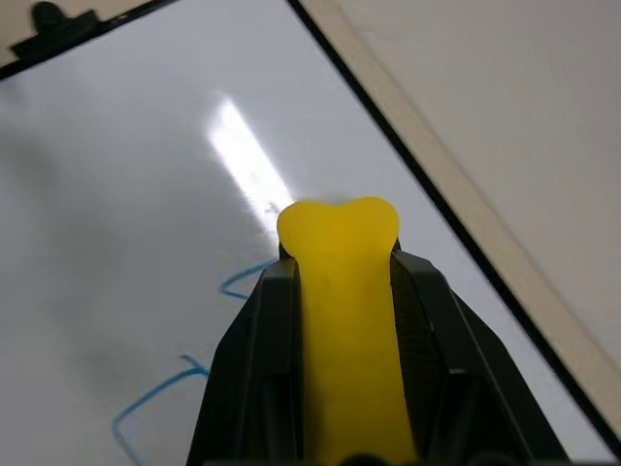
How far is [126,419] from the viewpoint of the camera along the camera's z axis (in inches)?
4.63

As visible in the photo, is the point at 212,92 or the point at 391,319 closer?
the point at 391,319

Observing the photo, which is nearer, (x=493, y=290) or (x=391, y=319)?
(x=391, y=319)

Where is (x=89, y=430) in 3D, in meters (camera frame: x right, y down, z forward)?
(-0.067, 0.061, 0.117)

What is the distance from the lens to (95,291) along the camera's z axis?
12.6 cm

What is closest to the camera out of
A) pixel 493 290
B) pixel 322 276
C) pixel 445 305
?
pixel 445 305

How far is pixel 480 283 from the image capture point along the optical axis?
0.121m

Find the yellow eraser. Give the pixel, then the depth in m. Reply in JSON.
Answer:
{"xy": [340, 321], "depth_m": 0.089}

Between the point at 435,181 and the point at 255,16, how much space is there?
0.096 metres

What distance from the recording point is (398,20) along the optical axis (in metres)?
0.155

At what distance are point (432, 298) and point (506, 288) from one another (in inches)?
2.52

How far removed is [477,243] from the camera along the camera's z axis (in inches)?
4.97

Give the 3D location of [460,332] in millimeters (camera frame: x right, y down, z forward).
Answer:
(27, 17, 67)

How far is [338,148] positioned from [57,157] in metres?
0.102

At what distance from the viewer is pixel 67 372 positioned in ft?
0.393

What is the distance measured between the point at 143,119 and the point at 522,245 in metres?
0.142

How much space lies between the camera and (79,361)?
121mm

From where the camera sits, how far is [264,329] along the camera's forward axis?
6.8 centimetres
